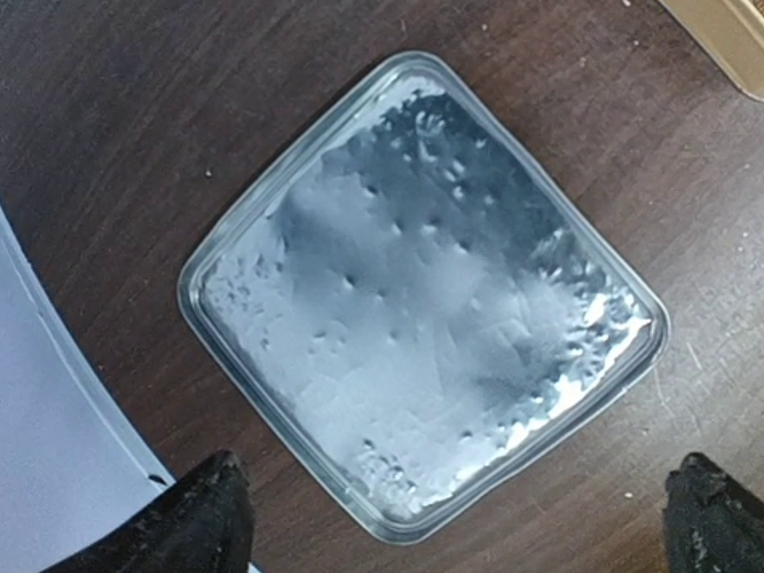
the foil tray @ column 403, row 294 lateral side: left
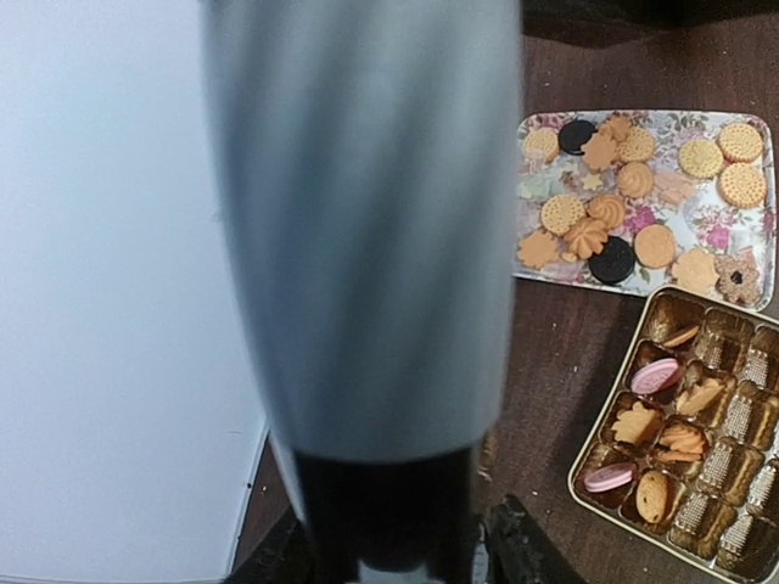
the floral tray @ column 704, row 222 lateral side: right
